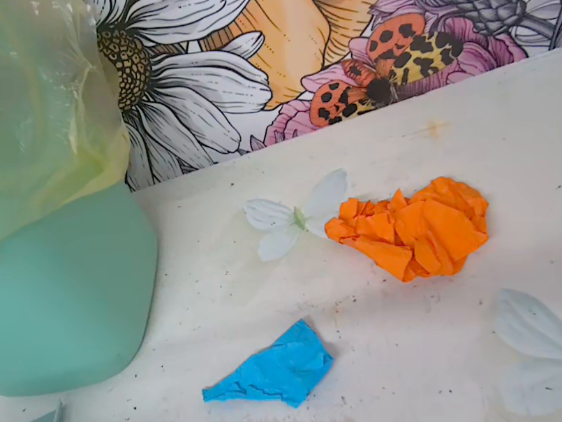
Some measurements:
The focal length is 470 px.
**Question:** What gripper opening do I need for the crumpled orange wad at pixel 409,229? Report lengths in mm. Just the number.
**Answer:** 98

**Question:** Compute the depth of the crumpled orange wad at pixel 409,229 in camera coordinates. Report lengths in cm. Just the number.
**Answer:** 36.4

